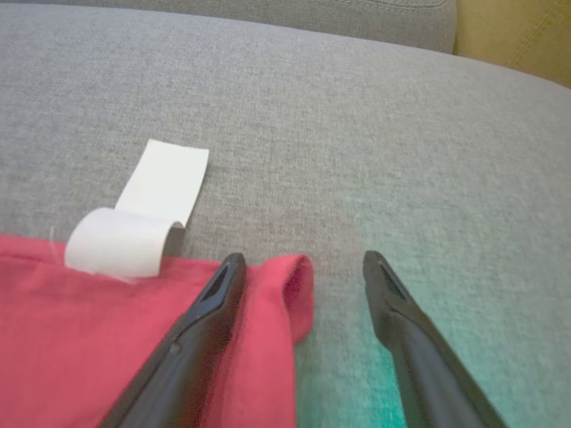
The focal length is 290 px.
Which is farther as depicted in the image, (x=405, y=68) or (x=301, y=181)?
(x=405, y=68)

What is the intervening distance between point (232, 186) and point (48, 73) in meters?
0.110

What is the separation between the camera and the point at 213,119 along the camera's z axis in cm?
13.7

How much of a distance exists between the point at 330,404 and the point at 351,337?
2.1 centimetres

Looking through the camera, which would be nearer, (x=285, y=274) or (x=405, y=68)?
(x=285, y=274)

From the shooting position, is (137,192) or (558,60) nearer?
(137,192)

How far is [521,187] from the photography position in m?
0.139

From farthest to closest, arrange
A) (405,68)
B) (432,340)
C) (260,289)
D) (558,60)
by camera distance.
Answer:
(558,60) → (405,68) → (260,289) → (432,340)

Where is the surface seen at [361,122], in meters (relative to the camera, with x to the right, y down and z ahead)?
(0.038, -0.045, 0.148)

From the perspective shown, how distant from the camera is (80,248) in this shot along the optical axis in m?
0.087

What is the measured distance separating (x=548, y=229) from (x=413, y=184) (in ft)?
0.221

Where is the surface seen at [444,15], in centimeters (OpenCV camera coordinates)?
(17.3, -21.6, 32.2)

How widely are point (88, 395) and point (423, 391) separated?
0.083 metres

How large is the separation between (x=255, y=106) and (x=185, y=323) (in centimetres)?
10.7

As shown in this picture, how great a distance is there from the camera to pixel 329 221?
115 mm

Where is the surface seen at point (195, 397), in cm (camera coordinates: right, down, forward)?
(-2.0, 4.1, 6.2)

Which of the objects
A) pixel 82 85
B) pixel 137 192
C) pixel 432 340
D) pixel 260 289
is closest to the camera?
pixel 432 340

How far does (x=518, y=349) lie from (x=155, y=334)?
124 mm

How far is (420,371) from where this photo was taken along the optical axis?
2.40 inches

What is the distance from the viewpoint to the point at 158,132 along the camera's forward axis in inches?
5.09

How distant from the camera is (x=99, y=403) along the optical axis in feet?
0.238

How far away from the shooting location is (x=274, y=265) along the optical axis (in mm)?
94

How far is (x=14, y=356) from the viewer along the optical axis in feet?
0.249
